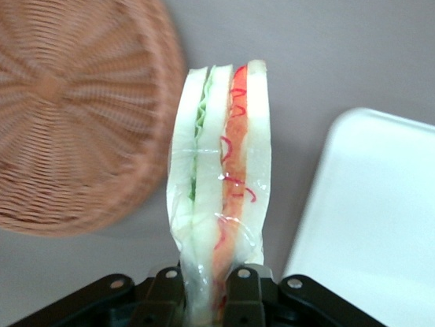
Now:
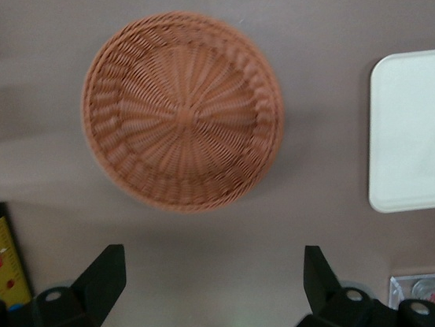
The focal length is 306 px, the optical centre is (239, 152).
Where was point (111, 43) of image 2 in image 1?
out of view
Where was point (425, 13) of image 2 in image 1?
[434, 69]
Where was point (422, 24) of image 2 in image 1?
[425, 83]
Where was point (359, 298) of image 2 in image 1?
on the gripper
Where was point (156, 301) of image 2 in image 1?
out of view
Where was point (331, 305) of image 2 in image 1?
on the gripper
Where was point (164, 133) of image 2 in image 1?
[13, 100]
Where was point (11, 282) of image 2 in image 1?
out of view
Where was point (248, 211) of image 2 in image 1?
[108, 254]
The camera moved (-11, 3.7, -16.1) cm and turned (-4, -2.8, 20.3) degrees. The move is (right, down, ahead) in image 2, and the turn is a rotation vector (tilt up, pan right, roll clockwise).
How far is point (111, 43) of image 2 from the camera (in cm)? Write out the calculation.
Same point in image 1: out of view, so can't triangulate
Estimated depth ≈ 40.9 cm
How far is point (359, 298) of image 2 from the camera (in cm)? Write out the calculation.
Same point in image 1: it moves with the camera, so can't triangulate
Estimated depth ≈ 10.1 cm
